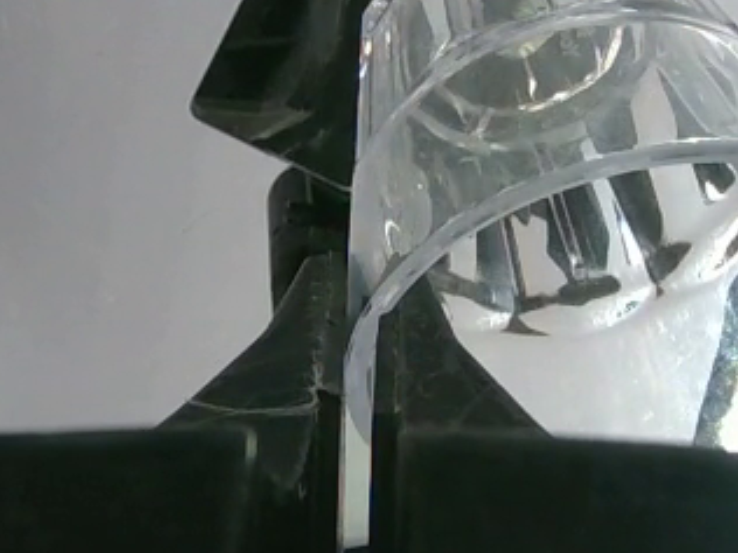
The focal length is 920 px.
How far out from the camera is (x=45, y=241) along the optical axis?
33.49 inches

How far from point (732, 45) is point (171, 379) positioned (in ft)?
2.798

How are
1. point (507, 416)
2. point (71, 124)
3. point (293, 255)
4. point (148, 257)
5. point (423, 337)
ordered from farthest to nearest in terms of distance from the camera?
1. point (148, 257)
2. point (71, 124)
3. point (293, 255)
4. point (423, 337)
5. point (507, 416)

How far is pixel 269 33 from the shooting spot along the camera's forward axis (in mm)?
278

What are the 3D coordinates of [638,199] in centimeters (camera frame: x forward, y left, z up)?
(15.8, -4.7, 1.4)

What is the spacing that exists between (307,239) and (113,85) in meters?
0.465

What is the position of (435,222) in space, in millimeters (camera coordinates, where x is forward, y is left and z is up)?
(117, -8, 7)

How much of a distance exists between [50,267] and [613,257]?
0.778m

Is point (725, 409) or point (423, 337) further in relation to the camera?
point (725, 409)

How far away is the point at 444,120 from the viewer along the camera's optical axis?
5.08 inches

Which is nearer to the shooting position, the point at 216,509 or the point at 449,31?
the point at 216,509

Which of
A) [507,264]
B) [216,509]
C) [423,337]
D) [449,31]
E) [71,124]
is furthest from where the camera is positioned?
[71,124]

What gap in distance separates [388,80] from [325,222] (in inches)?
10.14

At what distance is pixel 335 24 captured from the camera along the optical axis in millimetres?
235

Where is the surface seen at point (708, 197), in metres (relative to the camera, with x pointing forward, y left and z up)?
(0.154, -0.058, 0.014)

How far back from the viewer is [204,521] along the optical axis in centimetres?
3.4

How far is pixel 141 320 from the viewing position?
2.960 feet

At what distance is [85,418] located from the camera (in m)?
0.939

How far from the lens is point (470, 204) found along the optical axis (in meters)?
0.114

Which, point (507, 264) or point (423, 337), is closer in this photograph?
point (423, 337)

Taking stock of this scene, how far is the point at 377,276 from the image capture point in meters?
0.122

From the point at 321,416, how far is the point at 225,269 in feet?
2.694

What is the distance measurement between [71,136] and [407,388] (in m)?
0.781
